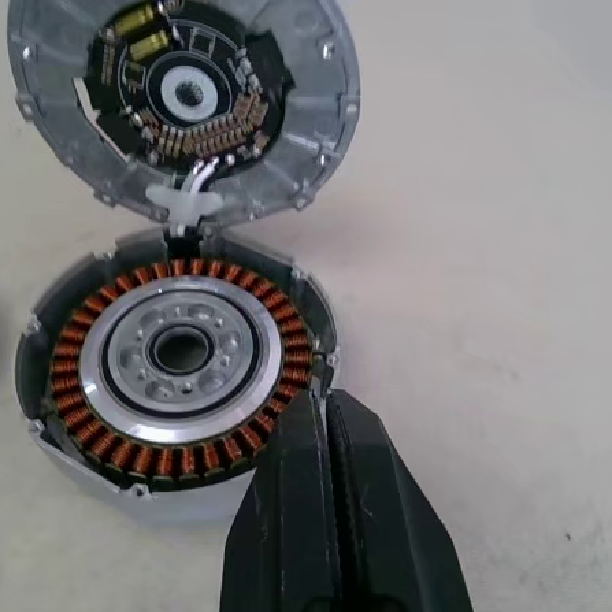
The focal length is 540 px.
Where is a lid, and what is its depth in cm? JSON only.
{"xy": [211, 110], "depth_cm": 14.8}
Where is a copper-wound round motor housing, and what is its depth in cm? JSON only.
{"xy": [163, 437], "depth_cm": 13.9}
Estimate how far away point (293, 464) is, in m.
0.07
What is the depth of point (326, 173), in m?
0.15
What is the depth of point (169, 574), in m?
0.14
